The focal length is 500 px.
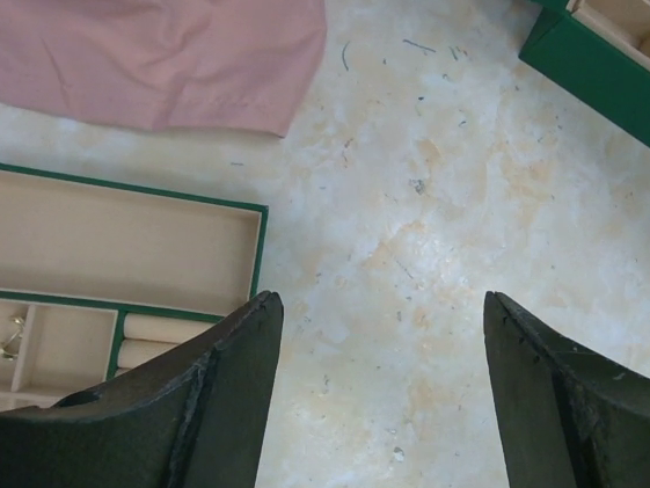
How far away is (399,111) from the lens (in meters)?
0.338

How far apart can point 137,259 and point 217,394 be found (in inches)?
8.86

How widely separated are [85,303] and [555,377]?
25.3 centimetres

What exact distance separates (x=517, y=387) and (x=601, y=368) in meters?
0.026

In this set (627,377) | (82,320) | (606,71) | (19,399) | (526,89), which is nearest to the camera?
(627,377)

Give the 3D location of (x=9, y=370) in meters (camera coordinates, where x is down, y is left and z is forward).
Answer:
(0.067, 0.166, 0.285)

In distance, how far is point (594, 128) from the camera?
0.358 m

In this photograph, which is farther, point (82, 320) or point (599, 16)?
point (599, 16)

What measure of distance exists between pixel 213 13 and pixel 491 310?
0.887ft

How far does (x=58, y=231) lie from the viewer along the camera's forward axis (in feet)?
0.979

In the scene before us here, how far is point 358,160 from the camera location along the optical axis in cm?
32.9

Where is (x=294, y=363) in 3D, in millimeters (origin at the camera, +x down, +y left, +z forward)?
(72, 17, 308)

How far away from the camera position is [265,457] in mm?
299

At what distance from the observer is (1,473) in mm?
50

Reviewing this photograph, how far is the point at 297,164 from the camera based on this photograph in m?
0.324

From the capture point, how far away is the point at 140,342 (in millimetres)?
281

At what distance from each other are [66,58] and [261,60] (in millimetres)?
111

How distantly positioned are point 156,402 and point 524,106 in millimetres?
348

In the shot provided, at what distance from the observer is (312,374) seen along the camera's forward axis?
1.011ft

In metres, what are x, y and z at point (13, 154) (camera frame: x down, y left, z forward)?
(-0.051, 0.175, 0.302)

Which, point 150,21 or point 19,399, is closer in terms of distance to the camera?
point 19,399

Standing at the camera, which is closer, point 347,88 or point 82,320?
point 82,320

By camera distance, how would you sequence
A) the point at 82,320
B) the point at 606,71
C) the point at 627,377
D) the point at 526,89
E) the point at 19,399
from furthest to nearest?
the point at 526,89 → the point at 606,71 → the point at 82,320 → the point at 19,399 → the point at 627,377
